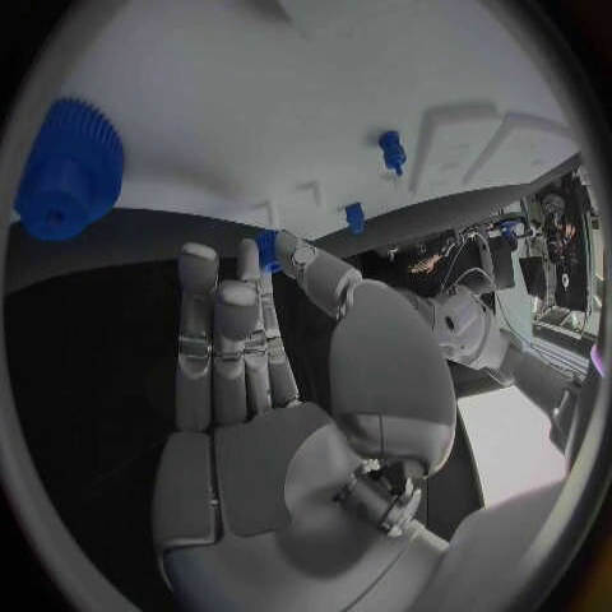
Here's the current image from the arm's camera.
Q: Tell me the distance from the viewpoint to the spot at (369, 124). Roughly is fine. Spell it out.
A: seven centimetres
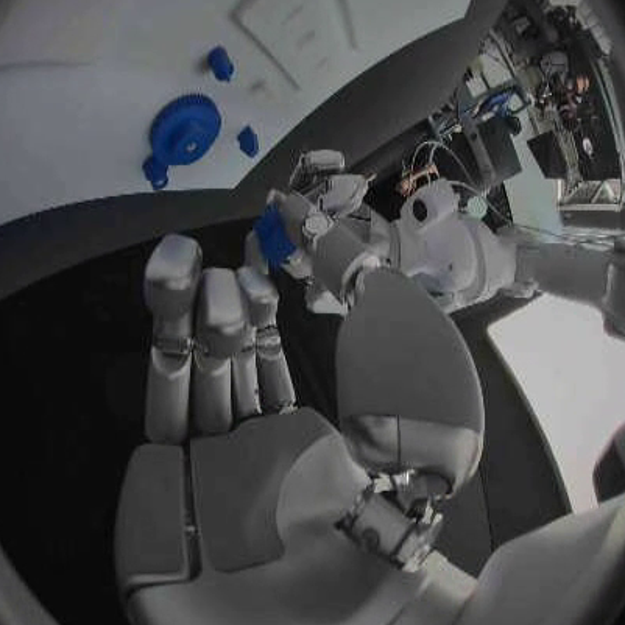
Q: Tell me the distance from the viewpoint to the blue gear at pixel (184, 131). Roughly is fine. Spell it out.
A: twelve centimetres
